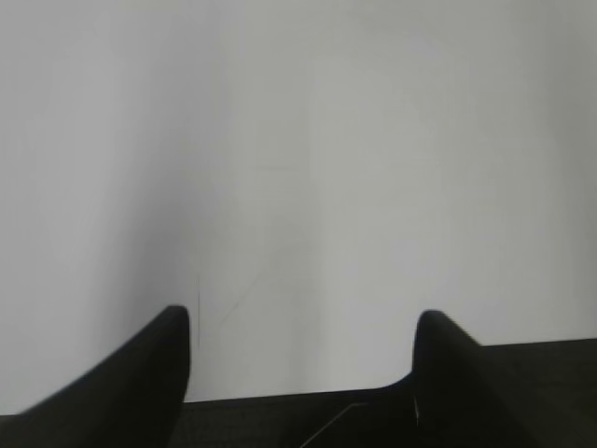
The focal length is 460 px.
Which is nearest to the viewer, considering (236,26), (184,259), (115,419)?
(115,419)

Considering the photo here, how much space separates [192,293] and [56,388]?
11.8 cm

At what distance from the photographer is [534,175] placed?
39.4 cm

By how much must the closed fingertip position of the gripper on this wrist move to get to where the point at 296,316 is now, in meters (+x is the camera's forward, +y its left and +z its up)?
(0.238, 0.004, -0.053)

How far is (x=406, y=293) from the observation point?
0.364 m

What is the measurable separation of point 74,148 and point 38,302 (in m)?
0.131

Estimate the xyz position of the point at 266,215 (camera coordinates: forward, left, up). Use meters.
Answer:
(0.383, 0.027, -0.005)

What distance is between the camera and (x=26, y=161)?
0.395 m

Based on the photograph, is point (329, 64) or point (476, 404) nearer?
point (476, 404)

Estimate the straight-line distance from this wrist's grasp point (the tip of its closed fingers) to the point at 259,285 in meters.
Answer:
0.249

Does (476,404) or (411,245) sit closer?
(476,404)

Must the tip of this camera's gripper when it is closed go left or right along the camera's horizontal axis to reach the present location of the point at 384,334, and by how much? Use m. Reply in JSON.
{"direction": "right", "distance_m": 0.064}

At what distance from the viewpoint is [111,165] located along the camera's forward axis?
1.294 feet

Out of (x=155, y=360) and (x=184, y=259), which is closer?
(x=155, y=360)

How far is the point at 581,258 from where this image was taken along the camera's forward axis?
373mm

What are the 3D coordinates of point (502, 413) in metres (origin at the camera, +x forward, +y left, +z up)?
(0.077, -0.034, -0.034)

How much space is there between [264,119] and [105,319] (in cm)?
21.0

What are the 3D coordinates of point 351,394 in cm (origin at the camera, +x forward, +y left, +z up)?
(34.3, -3.9, -13.8)

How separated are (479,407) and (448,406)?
0.015 metres

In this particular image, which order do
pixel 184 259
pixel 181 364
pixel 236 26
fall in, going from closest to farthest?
pixel 181 364 < pixel 184 259 < pixel 236 26

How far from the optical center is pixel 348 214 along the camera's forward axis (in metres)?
0.383

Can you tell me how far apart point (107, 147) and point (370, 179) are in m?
0.229

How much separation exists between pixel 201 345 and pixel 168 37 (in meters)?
0.280

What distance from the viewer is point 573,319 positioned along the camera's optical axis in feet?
1.178

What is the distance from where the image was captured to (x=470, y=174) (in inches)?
15.51

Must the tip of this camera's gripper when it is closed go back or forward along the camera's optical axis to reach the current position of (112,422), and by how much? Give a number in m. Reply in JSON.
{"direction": "back", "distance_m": 0.048}

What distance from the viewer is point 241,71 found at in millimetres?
422
